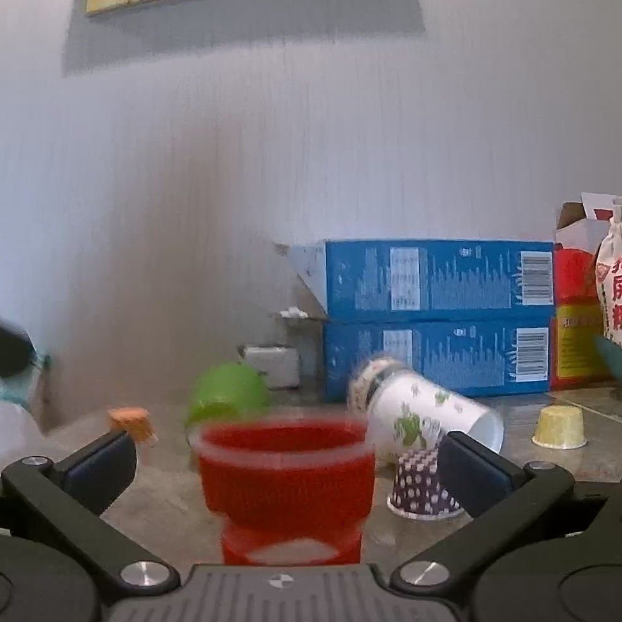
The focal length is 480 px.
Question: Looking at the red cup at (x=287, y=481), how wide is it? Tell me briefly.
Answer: To fit around the red cup at (x=287, y=481), the fingers should spread 0.061 meters.

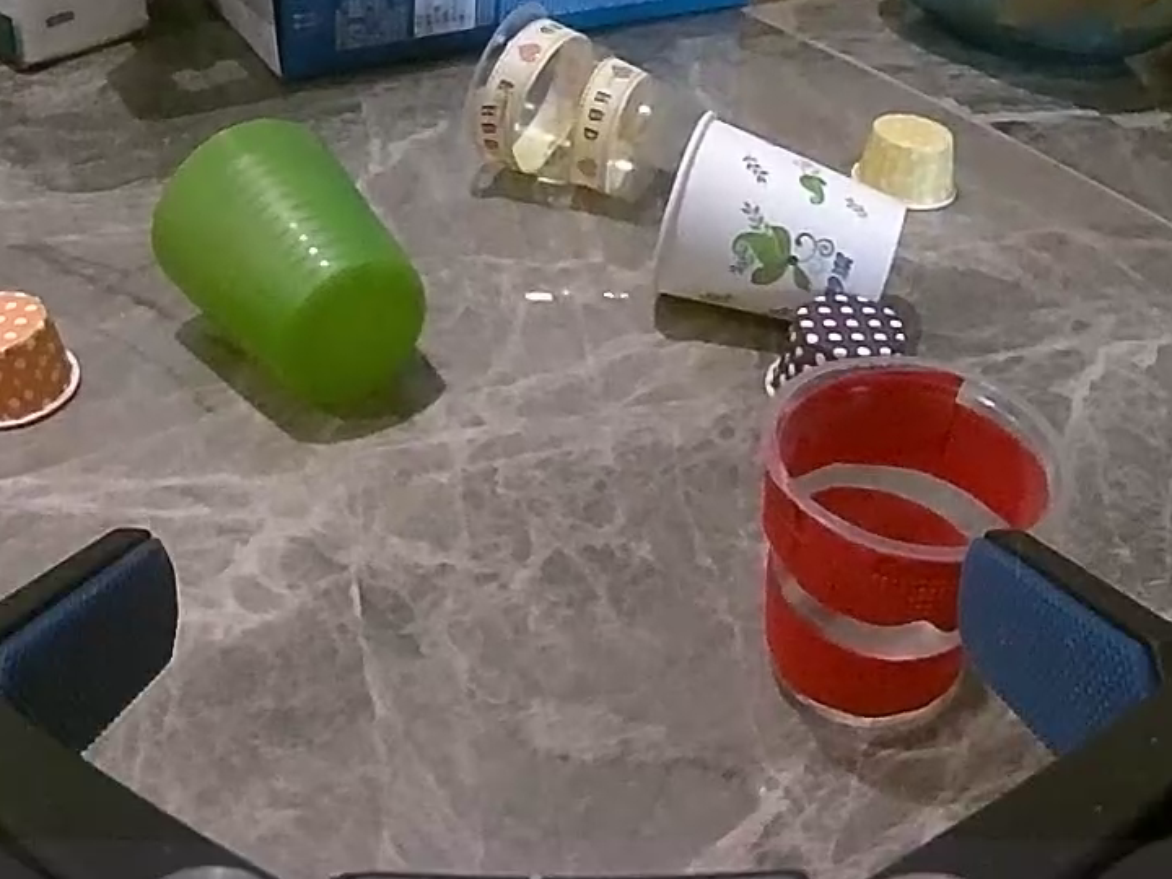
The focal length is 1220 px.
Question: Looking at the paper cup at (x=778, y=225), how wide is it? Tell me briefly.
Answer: To fit around the paper cup at (x=778, y=225), the fingers should spread 0.058 meters.

